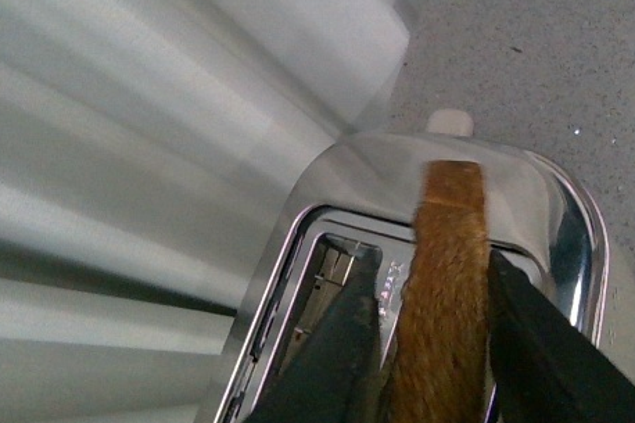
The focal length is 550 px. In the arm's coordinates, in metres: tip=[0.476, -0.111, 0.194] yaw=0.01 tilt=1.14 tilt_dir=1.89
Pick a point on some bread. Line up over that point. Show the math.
Bread: at (441, 315)
Spot straight below the gripper: (416, 263)
Error right in the image ≈ 0.007 m
Error up in the image ≈ -0.010 m
Image right, in the arm's axes = (cos(yaw), sin(yaw)) = (cos(0.01), sin(0.01)) = (1.000, 0.010)
Image up, in the arm's axes = (-sin(yaw), cos(yaw)) = (-0.010, 1.000)
Move = error right × image right + error up × image up = 0.007 × (1.000, 0.010) + (-0.010) × (-0.010, 1.000) = (0.007, -0.010) m
New position = tip + move = (0.476, -0.111) + (0.007, -0.010) = (0.483, -0.121) m
Length of the move = √(0.007² + (-0.010)²) = 0.012 m
Already lined up (within 0.02 m)? 0.012 < 0.02, so yes
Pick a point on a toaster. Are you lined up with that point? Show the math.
Toaster: at (560, 232)
Spot straight below the gripper: (416, 263)
Error right in the image ≈ 0.001 m
Error up in the image ≈ 0.039 m
Image right, in the arm's axes = (cos(yaw), sin(yaw)) = (cos(0.01), sin(0.01)) = (1.000, 0.010)
Image up, in the arm's axes = (-sin(yaw), cos(yaw)) = (-0.010, 1.000)
Move = error right × image right + error up × image up = 0.001 × (1.000, 0.010) + 0.039 × (-0.010, 1.000) = (0.001, 0.039) m
New position = tip + move = (0.476, -0.111) + (0.001, 0.039) = (0.477, -0.072) m
Length of the move = √(0.001² + 0.039²) = 0.039 m
Lined up (within 0.02 m)? 0.039 ≥ 0.02, so no
